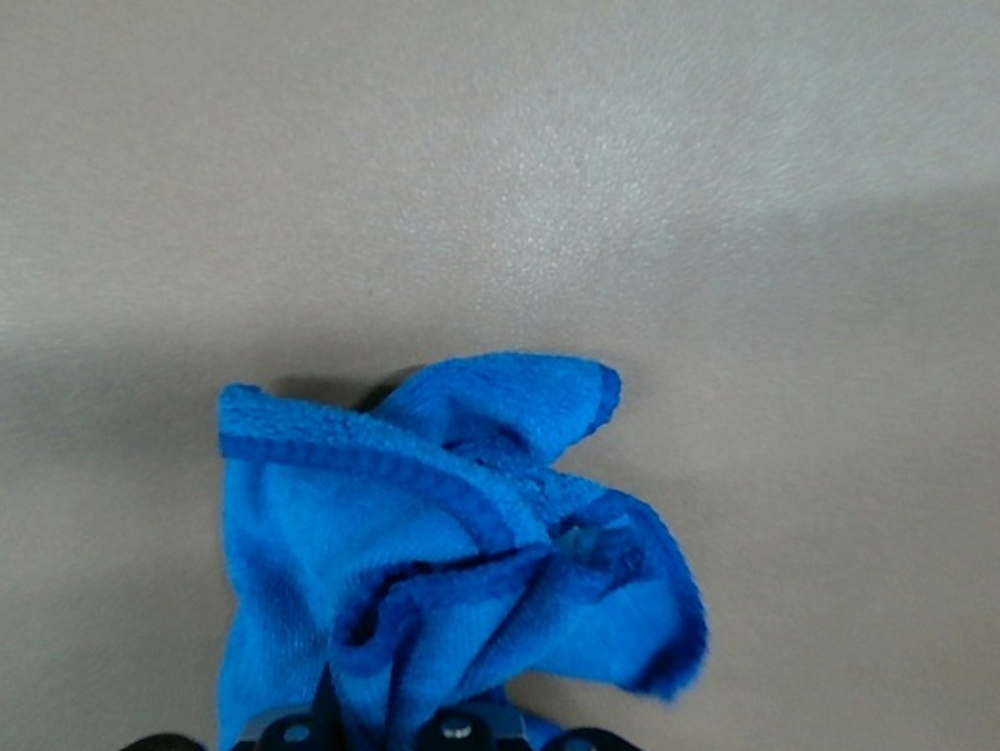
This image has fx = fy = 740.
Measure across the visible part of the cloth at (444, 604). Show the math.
True size: about 9.2 cm
Endpoints: (232, 630), (690, 575)
Size in pixels = sqrt((690 - 232)^2 + (630 - 575)^2) = 461 px
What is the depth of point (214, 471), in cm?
15.4
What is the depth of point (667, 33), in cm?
14.4
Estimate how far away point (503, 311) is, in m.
0.152
